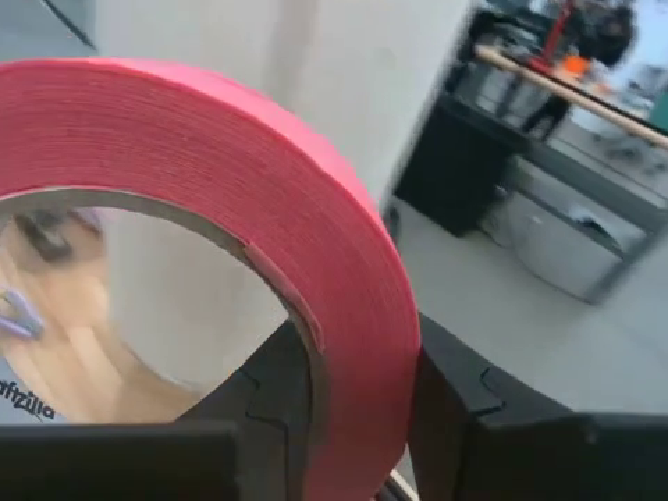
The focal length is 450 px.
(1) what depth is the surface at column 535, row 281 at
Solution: about 239.7 centimetres
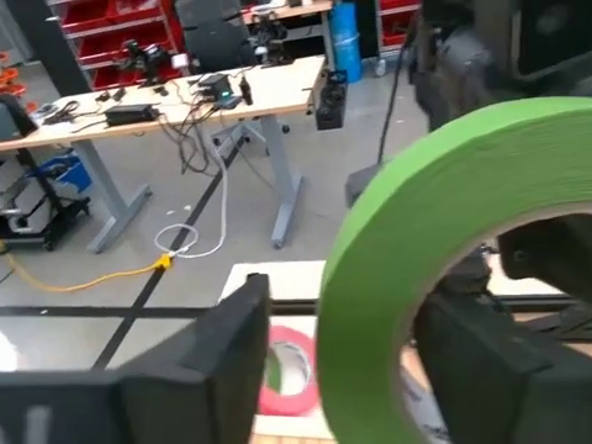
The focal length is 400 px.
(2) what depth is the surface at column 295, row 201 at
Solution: about 259.4 centimetres
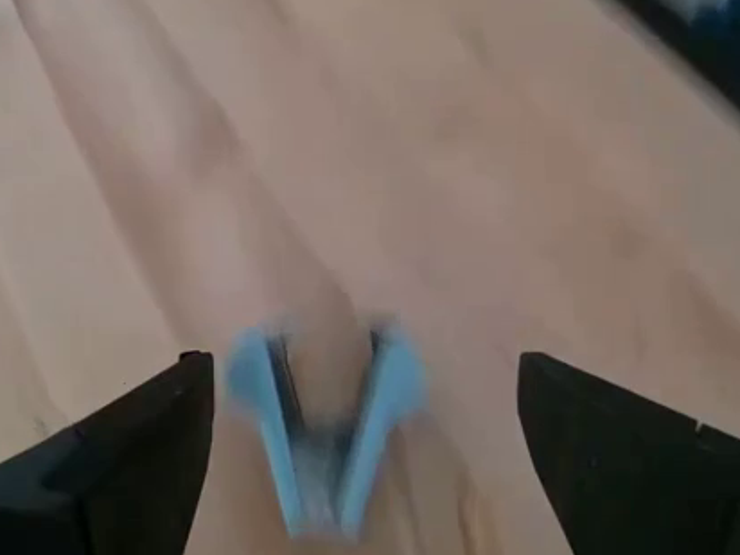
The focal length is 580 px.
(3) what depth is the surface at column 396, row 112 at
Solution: about 20.7 centimetres
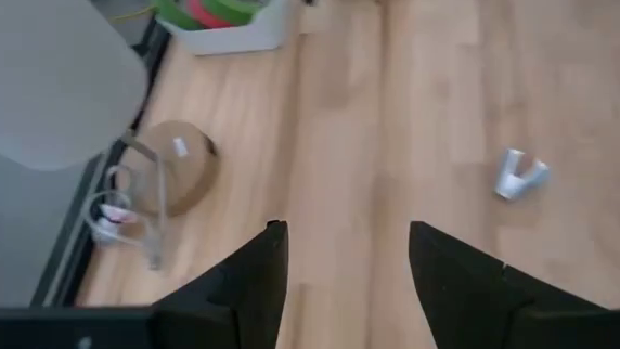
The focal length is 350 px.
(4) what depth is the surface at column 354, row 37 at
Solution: about 55.5 centimetres
